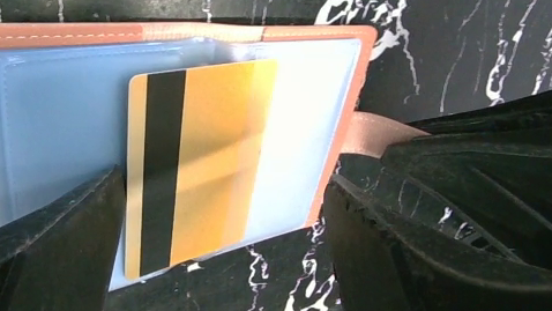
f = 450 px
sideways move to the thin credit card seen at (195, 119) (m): 0.009 left
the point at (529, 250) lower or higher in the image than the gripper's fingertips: lower
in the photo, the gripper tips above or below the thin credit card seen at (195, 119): below
